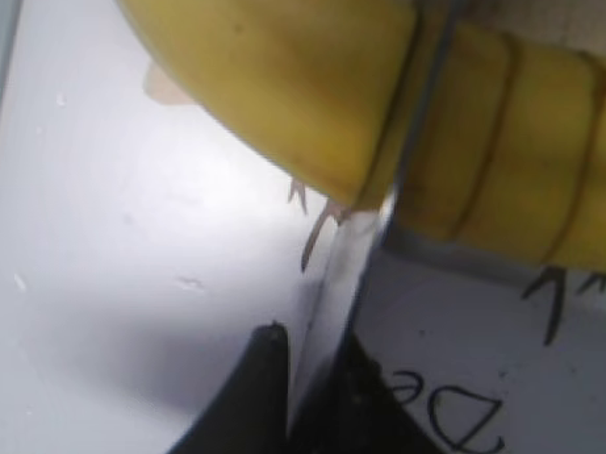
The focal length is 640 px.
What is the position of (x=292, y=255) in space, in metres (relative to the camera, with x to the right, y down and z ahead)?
(-0.002, 0.006, 0.139)

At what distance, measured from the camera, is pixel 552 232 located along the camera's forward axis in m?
0.109

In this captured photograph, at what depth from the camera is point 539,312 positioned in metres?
0.136

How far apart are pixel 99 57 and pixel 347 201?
6.4 cm

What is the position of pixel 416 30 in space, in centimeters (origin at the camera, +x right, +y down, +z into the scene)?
(1.9, -3.2, 10.6)

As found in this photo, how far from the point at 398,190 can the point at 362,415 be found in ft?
0.119

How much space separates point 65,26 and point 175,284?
0.060 meters

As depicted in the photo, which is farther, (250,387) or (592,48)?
(592,48)

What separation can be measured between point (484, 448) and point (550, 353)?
0.082 feet

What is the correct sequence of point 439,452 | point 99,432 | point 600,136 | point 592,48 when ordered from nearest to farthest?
point 439,452 → point 600,136 → point 592,48 → point 99,432

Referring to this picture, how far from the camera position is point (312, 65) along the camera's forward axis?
4.11 inches

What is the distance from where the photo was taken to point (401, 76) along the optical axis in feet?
0.342

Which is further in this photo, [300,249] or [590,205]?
[300,249]

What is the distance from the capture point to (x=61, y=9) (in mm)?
135

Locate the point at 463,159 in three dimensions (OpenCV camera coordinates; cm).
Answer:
(2.6, -1.1, 10.5)

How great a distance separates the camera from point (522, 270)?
135 millimetres

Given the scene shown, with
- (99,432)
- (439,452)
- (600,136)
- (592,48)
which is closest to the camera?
(439,452)

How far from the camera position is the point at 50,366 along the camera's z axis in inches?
5.87

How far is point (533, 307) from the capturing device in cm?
13.6

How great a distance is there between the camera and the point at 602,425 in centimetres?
13.9

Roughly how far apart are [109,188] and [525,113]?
3.42 inches

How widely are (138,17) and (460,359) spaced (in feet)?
0.309

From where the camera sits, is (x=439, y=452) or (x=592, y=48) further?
(x=592, y=48)
